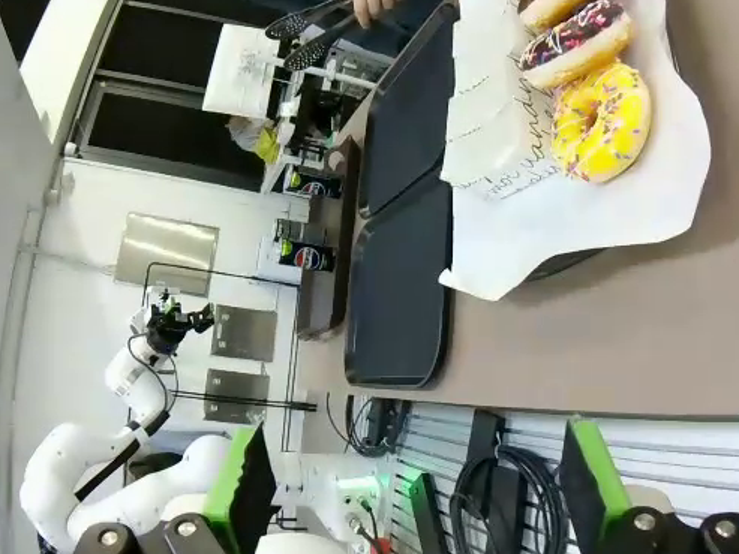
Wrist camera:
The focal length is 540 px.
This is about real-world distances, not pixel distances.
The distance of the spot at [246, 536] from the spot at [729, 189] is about 315 millimeters.
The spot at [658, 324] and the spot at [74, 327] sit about 3597 millimeters from each other.
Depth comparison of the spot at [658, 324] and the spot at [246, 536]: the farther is the spot at [658, 324].
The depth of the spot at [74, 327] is 3201 millimeters.
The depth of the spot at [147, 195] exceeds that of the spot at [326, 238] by 2436 millimeters.
